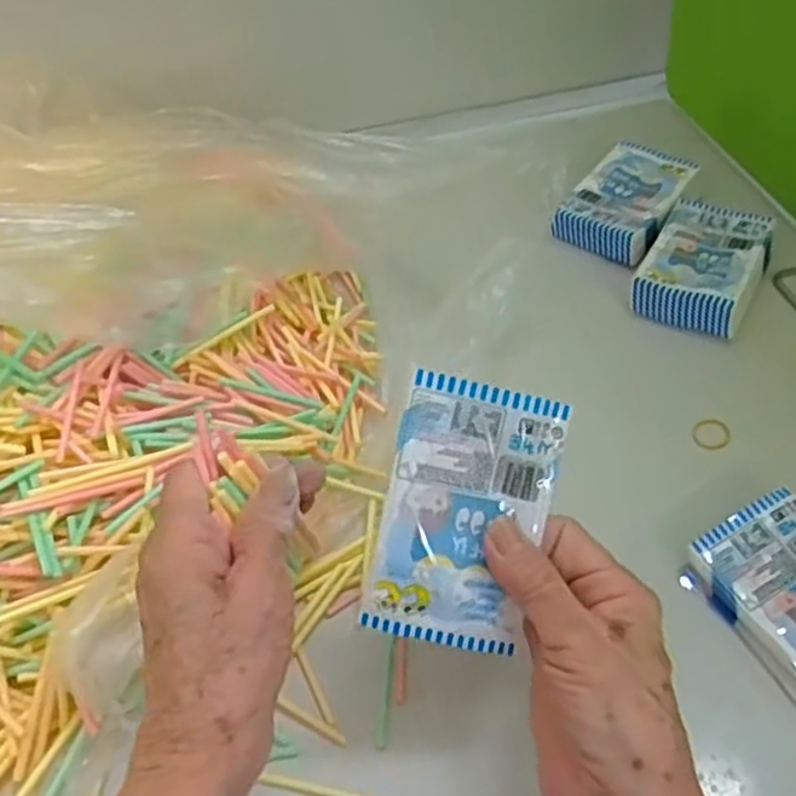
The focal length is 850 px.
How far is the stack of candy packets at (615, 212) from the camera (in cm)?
61.0
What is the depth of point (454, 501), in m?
0.33
